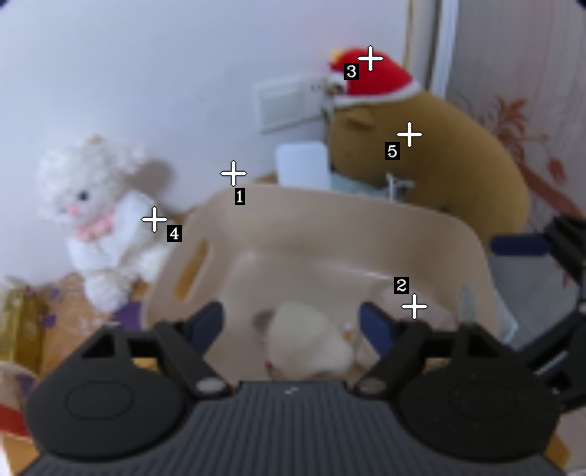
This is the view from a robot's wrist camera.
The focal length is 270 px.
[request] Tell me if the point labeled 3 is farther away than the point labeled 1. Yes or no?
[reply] No
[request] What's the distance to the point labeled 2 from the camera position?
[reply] 24.3 centimetres
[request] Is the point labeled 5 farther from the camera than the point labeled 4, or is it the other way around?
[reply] The point labeled 5
